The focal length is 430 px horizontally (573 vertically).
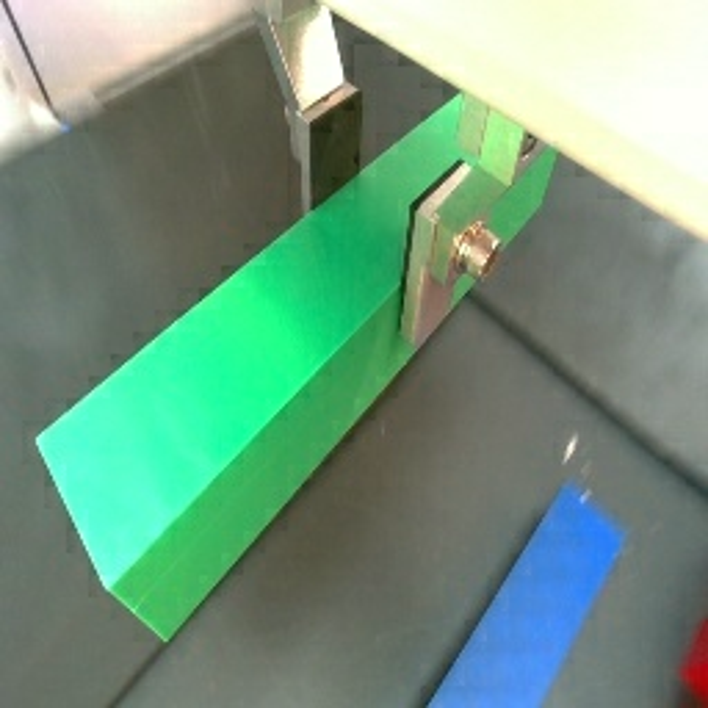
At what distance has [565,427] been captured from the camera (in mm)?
316

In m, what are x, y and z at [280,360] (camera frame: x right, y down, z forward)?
(-0.019, 0.001, 0.128)

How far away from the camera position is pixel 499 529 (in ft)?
0.924

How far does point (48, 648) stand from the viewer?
0.219 metres

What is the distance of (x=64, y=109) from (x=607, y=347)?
70.9 cm

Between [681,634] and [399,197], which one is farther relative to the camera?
[681,634]

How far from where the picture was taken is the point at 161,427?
11.6 centimetres

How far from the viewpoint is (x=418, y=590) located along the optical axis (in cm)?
26.4

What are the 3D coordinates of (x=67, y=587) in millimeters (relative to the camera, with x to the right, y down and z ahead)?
(-144, 90, 222)

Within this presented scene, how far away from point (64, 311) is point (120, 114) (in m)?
0.084

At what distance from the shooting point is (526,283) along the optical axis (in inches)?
13.74

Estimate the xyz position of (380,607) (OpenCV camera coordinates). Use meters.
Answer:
(0.021, 0.113, 0.261)

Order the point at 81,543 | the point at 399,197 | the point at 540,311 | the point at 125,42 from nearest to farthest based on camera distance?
the point at 399,197 < the point at 81,543 < the point at 540,311 < the point at 125,42

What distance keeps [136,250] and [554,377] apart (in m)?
0.301

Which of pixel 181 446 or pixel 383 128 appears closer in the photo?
pixel 181 446

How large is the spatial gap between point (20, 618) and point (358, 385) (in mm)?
198

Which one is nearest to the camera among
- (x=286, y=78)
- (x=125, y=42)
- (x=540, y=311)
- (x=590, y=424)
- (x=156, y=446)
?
(x=156, y=446)

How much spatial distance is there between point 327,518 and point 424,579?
0.223 ft

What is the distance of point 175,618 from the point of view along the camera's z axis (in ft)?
0.412

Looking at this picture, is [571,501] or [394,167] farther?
[571,501]

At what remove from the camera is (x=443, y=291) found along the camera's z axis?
0.482ft

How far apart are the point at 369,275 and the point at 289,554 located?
17.9cm

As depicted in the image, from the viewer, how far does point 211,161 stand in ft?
0.848
